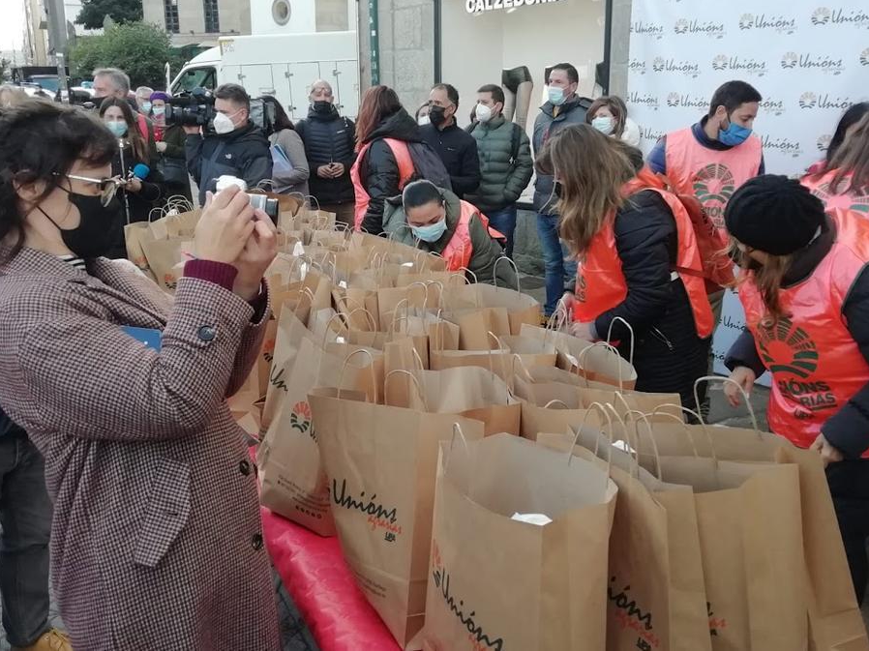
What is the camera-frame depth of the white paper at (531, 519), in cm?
134.7
